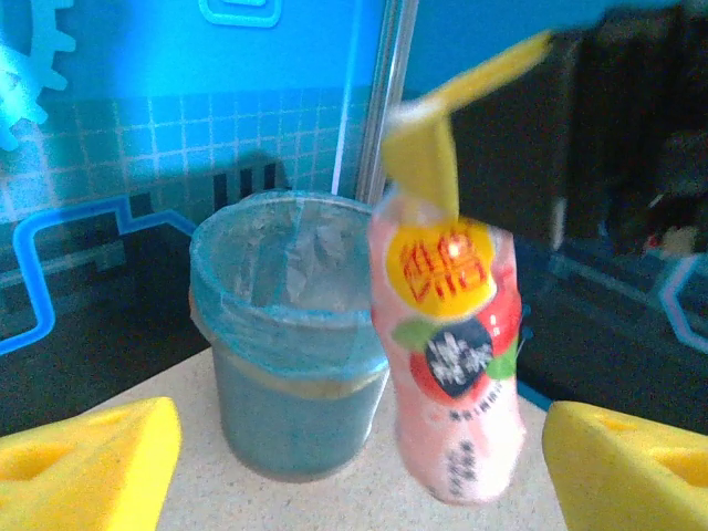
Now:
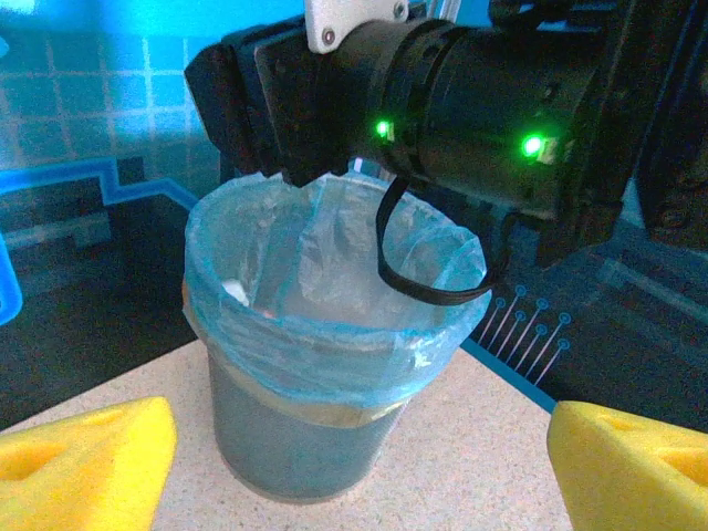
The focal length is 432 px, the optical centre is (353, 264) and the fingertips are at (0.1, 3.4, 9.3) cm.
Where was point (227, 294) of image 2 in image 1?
[227, 293]
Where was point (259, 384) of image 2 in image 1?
[255, 366]
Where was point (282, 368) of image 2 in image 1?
[273, 350]
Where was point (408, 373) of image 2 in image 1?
[375, 346]
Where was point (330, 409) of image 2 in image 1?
[315, 383]
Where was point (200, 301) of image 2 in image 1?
[205, 302]
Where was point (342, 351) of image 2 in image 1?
[319, 329]
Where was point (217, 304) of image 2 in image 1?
[219, 302]
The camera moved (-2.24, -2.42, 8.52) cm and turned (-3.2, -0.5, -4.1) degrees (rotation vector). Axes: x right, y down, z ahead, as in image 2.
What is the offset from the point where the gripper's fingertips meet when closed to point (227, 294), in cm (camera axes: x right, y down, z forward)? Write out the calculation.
Match in image 1: (227, 293)
Lens distortion: small
Corrected for the turn = (227, 293) rotated by (3.2, 0.5, 4.1) degrees = (230, 260)
Parallax in y = 260 - 294 = -34 px
Pixels from centre = 260 - 264 = -4 px
Depth = (focal length × move down - pixels from centre × move ahead) / parallax = (432 × (-2.42) - (-4) × 8.52) / (-34) = (-1045.44 - (-34.08)) / (-34) = -1011.36 / (-34) = 29.7 cm
Right of the camera = (x - centre x) × depth / focal length = (227 - 353) × 29.7 / 432 = -8.7 cm
Down from the camera = (y - centre y) × depth / focal length = (294 - 264) × 29.7 / 432 = 2.1 cm
Offset = (right, down, depth) - fingertips = (-8.7, 2.1, 29.7) - (0.1, 3.4, 9.3) = (-8.8, -1.3, 20.4) cm
Between the fingers? no
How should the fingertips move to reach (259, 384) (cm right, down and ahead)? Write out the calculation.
Match in image 1: (255, 366)
Lens distortion: small
Corrected for the turn = (255, 366) rotated by (3.2, 0.5, 4.1) degrees = (254, 334)
Parallax in y = 334 - 384 = -50 px
Pixels from centre = 334 - 264 = 70 px
Depth = (focal length × move down - pixels from centre × move ahead) / parallax = (432 × (-2.42) - 70 × 8.52) / (-50) = (-1045.44 - 596.4) / (-50) = -1641.84 / (-50) = 32.8 cm
Right of the camera = (x - centre x) × depth / focal length = (259 - 353) × 32.8 / 432 = -7.1 cm
Down from the camera = (y - centre y) × depth / focal length = (384 - 264) × 32.8 / 432 = 9.1 cm
Offset = (right, down, depth) - fingertips = (-7.1, 9.1, 32.8) - (0.1, 3.4, 9.3) = (-7.2, 5.7, 23.5) cm
Between the fingers? no
